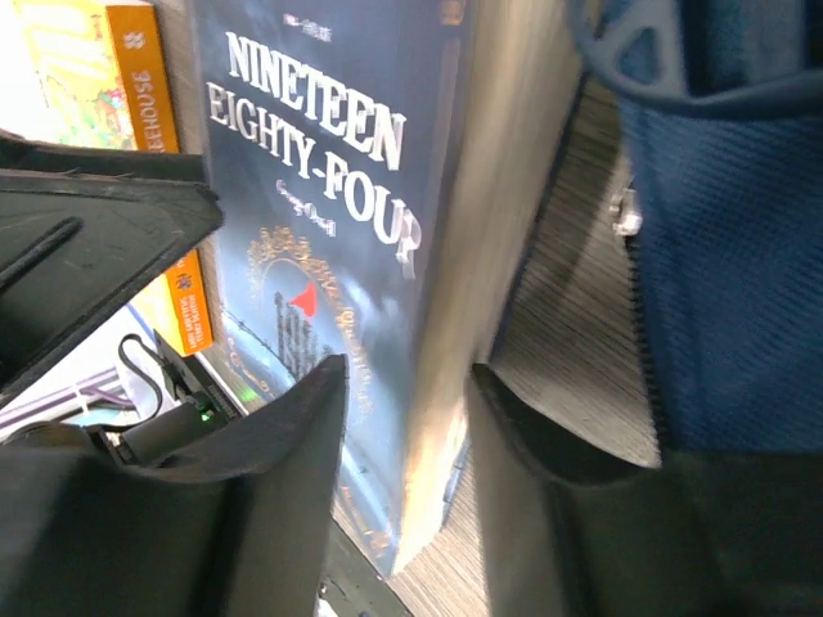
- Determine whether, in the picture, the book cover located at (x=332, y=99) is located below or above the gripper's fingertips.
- The book cover located at (x=332, y=99) appears above the gripper's fingertips in the picture.
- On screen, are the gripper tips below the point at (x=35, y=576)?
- No.
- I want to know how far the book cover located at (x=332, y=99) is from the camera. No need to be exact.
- The z-distance from the camera to the book cover located at (x=332, y=99) is 5 inches.
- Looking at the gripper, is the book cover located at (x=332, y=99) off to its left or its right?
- In the photo, the book cover located at (x=332, y=99) is found to the left of the gripper.
